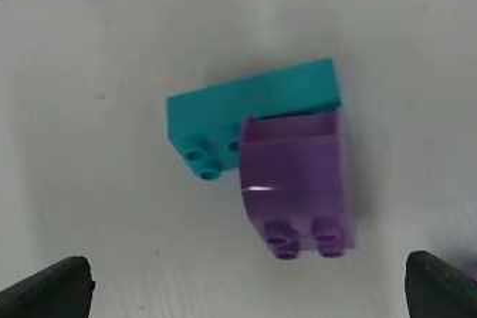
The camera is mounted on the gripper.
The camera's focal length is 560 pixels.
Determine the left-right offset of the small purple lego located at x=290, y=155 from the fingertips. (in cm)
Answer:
1.3 cm to the right
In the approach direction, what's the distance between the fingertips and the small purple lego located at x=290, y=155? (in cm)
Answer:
3.8 cm
